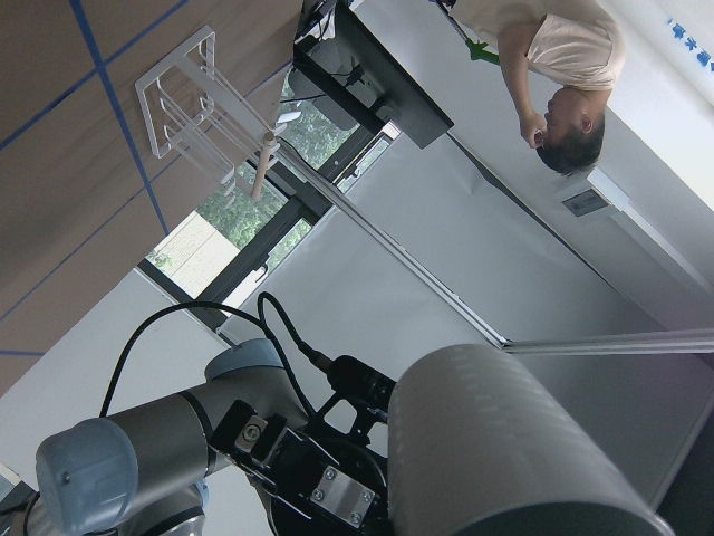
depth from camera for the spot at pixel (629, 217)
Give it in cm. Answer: 253.5
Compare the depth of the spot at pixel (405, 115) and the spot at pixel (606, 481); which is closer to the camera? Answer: spot at pixel (606, 481)
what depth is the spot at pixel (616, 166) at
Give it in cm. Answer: 241.7
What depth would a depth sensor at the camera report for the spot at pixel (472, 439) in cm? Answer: 14.4
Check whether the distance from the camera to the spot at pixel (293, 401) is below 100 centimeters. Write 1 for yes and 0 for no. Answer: 1
